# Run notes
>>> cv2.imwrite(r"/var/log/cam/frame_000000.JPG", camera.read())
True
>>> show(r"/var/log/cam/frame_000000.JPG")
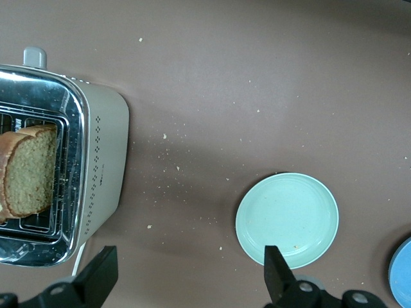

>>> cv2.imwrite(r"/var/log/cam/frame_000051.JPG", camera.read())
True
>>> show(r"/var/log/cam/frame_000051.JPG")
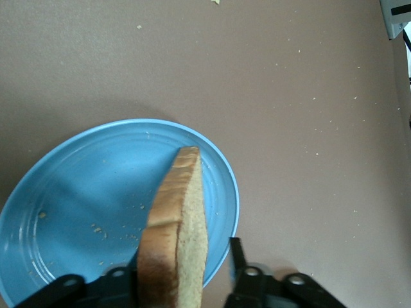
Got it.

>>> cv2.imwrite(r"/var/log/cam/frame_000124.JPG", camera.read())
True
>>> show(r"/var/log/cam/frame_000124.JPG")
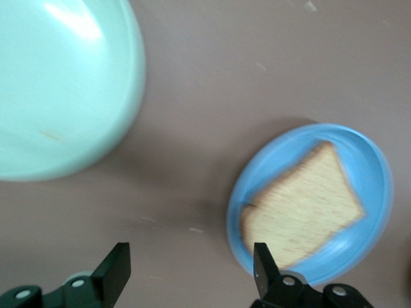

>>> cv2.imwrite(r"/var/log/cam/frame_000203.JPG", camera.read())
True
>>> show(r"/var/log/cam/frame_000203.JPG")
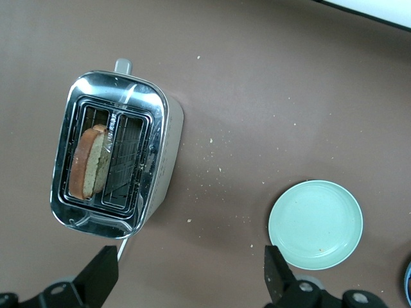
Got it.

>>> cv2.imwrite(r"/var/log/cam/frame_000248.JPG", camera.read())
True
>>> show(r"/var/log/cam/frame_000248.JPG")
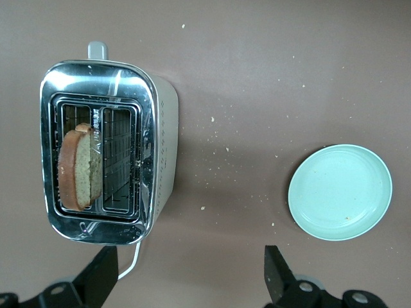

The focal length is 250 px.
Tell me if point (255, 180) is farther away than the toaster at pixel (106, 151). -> yep
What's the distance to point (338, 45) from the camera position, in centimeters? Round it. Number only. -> 45
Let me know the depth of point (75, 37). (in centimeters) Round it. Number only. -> 46
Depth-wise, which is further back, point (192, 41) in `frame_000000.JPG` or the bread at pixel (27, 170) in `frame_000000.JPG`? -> point (192, 41) in `frame_000000.JPG`
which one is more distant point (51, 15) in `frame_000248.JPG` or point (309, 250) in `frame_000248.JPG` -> point (309, 250) in `frame_000248.JPG`
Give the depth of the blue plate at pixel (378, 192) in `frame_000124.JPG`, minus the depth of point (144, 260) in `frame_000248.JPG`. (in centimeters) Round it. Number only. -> -27
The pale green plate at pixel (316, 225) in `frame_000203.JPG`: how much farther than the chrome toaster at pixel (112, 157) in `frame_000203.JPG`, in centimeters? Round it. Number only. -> 17
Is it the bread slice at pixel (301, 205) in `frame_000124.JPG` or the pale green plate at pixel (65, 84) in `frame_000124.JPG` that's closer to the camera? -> pale green plate
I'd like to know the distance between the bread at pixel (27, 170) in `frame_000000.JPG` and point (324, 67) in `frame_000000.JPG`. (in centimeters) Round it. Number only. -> 49
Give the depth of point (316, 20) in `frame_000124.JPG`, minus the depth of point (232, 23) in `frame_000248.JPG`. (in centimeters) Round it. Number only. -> -21
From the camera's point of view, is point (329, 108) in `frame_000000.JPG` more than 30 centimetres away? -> yep
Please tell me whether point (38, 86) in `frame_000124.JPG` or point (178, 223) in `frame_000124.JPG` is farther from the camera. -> point (178, 223) in `frame_000124.JPG`
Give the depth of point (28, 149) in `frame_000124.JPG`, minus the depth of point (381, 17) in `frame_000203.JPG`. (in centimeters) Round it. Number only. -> -30
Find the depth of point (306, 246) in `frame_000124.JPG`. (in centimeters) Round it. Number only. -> 28
